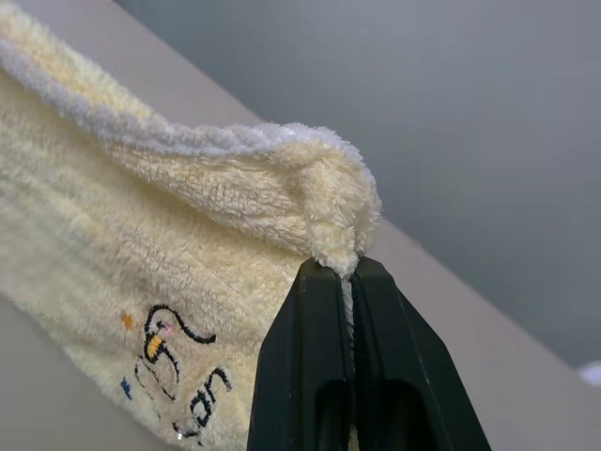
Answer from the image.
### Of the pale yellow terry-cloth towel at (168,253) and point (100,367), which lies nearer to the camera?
pale yellow terry-cloth towel at (168,253)

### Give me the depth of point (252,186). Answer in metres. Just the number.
0.099

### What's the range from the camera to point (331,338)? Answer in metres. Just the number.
0.068

